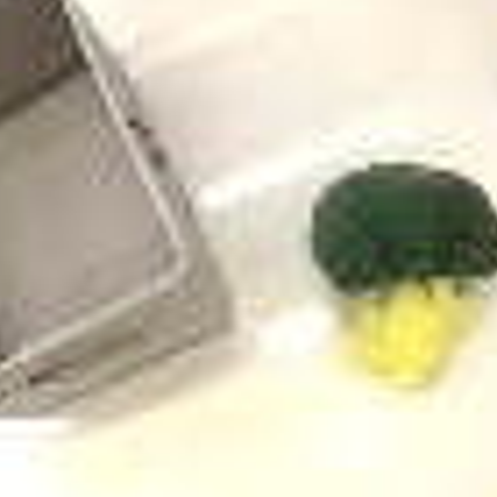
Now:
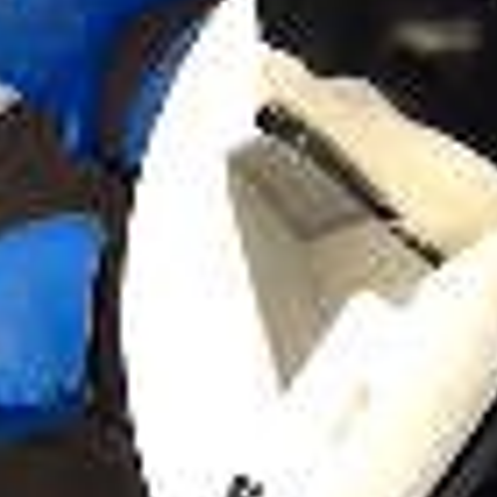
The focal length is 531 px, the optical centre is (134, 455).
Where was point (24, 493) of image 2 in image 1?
out of view
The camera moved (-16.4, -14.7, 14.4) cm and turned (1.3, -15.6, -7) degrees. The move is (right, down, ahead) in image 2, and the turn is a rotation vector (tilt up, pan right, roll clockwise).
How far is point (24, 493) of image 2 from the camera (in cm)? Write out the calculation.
In image 1: out of view, so can't triangulate
Depth ≈ 181.0 cm
